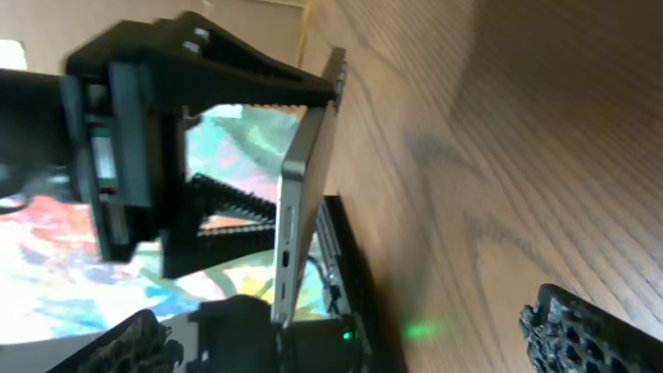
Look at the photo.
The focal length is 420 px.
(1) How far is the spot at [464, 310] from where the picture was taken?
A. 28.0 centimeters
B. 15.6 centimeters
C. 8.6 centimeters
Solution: A
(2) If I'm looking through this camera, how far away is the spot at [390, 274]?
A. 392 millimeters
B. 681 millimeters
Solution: A
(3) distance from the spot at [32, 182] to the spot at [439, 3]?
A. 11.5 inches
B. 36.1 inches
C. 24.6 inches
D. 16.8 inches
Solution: A
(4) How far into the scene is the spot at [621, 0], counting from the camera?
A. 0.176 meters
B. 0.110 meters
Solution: A
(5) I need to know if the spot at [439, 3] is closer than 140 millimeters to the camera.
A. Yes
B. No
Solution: B
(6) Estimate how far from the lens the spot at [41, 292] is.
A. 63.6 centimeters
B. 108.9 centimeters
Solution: B
